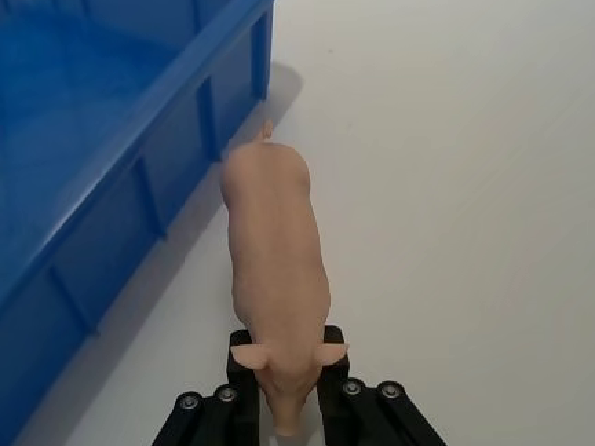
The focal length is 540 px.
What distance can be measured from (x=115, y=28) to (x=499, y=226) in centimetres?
22.5

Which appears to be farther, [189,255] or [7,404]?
[189,255]

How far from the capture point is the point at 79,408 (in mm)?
183

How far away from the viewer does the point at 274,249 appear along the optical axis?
165 mm

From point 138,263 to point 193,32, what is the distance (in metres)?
0.130

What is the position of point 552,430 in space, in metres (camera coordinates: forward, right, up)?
(0.191, 0.088, -0.071)

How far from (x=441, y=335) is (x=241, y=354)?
0.087m

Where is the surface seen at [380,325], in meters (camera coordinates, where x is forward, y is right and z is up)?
(0.209, 0.031, -0.039)

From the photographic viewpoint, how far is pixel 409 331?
20.8 centimetres

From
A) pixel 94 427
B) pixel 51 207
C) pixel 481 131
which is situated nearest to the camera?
pixel 51 207

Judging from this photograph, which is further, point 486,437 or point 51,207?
point 486,437

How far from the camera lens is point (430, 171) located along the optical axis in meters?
0.255

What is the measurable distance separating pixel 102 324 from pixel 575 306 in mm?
184

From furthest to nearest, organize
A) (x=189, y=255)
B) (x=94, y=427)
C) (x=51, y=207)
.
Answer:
(x=189, y=255) → (x=94, y=427) → (x=51, y=207)

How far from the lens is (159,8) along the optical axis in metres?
0.271

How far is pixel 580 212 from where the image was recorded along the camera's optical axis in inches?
9.73

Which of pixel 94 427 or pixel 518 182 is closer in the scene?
pixel 94 427

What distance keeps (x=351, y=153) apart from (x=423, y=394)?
0.375ft

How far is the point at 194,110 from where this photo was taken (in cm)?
20.4

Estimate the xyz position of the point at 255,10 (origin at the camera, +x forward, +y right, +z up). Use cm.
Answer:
(20.4, -1.6, 8.2)

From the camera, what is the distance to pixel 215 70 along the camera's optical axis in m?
0.206

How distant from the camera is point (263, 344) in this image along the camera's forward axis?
0.158 m

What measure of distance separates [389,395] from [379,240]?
0.308 ft
